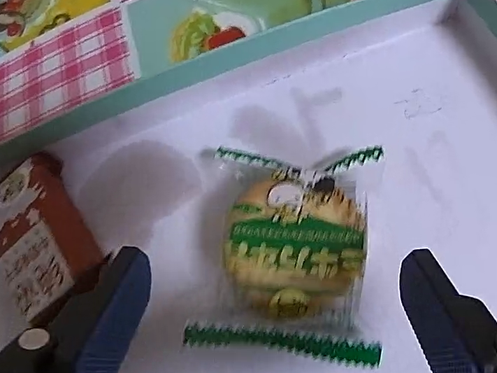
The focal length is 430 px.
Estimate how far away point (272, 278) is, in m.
0.135
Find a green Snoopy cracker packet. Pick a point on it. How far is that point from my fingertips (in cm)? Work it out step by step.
Where the fingertips would meet: pixel (274, 256), depth: about 12.9 cm
Green Snoopy cracker packet: pixel (296, 224), depth: about 14.1 cm
Forward = object depth - fingertip depth = 14.1 - 12.9 = 1.2 cm
Right of the fingertips: about 0.7 cm
Down from the fingertips: about -0.8 cm
Straight-line distance = sqrt(forward^2 + right^2 + down^2) = sqrt(1.2^2 + 0.7^2 + (-0.8)^2) = 1.6 cm
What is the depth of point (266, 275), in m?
0.135
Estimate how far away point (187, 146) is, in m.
0.184
